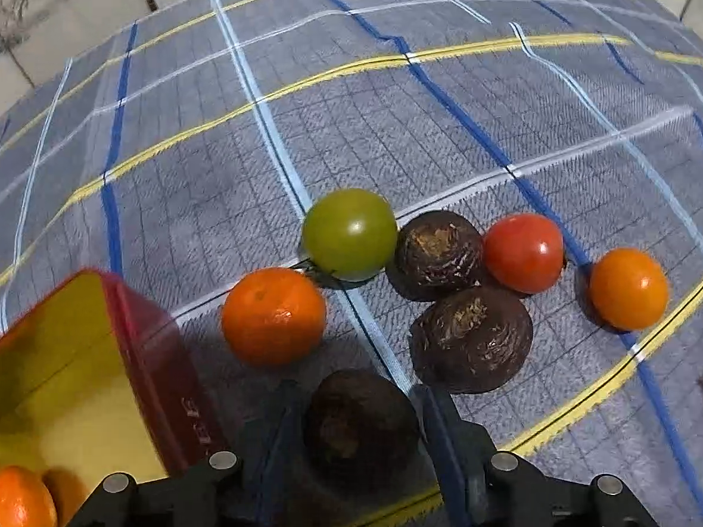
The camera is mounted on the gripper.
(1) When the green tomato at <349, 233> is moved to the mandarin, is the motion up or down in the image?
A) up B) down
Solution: B) down
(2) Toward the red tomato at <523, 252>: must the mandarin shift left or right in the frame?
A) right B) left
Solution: A) right
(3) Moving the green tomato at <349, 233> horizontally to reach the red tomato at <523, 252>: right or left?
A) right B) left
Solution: A) right
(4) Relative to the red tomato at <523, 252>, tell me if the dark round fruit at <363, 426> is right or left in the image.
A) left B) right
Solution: A) left
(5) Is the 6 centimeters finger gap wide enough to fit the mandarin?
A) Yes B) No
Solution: A) Yes
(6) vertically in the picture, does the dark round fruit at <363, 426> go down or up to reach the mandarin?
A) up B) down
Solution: A) up
